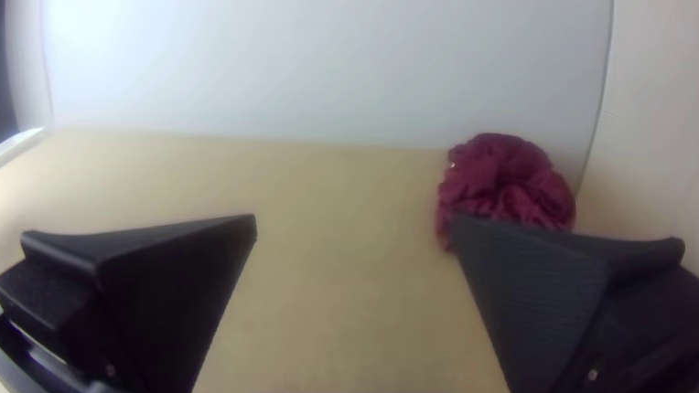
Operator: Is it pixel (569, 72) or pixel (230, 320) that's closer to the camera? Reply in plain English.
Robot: Of pixel (569, 72) and pixel (230, 320), the lower depth value goes to pixel (230, 320).
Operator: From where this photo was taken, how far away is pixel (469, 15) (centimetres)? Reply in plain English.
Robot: In this image, the depth of pixel (469, 15) is roughly 52.8 cm.
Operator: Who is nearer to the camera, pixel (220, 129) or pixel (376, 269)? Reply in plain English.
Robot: Weighing pixel (220, 129) against pixel (376, 269) for camera distance, the nearer is pixel (376, 269).
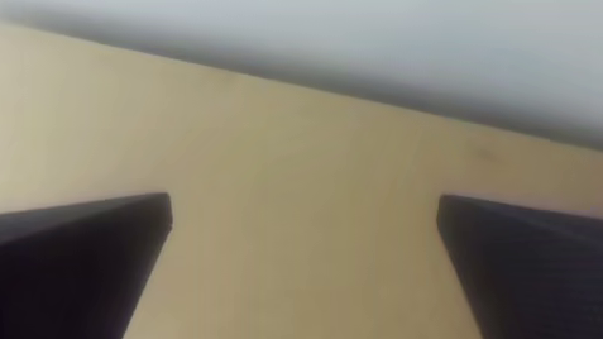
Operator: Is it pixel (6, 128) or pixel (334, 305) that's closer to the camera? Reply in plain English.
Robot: Of pixel (6, 128) and pixel (334, 305), the lower depth value goes to pixel (334, 305).
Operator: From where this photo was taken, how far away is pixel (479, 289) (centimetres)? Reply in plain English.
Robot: In this image, the depth of pixel (479, 289) is roughly 9.1 cm.
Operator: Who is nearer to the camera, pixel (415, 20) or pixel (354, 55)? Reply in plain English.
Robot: Weighing pixel (415, 20) against pixel (354, 55) for camera distance, the nearer is pixel (415, 20).
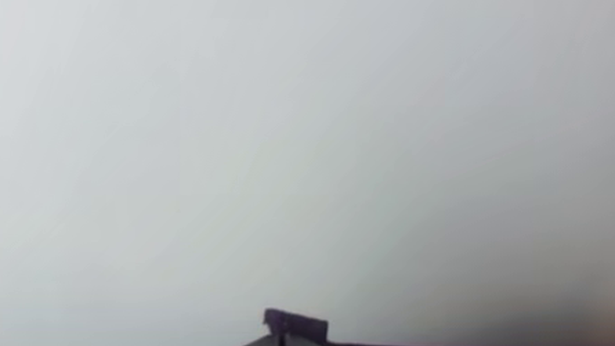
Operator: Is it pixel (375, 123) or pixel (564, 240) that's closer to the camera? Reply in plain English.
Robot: Of pixel (375, 123) and pixel (564, 240), the lower depth value goes to pixel (375, 123).
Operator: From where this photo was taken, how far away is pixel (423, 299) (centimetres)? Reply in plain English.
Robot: In this image, the depth of pixel (423, 299) is roughly 53.4 cm.
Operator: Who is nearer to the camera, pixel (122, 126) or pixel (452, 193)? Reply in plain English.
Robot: Weighing pixel (122, 126) against pixel (452, 193) for camera distance, the nearer is pixel (122, 126).
